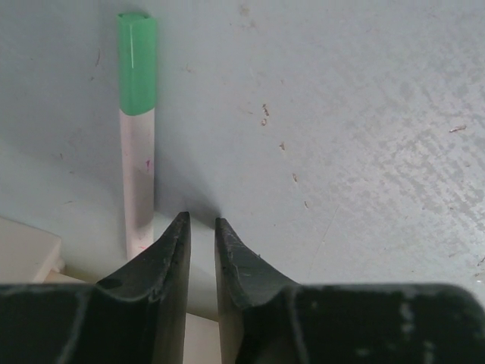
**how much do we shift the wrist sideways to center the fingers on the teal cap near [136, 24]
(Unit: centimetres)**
About 1.8 cm left, I think.

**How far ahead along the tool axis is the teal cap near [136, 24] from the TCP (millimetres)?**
About 16 mm, forward only.

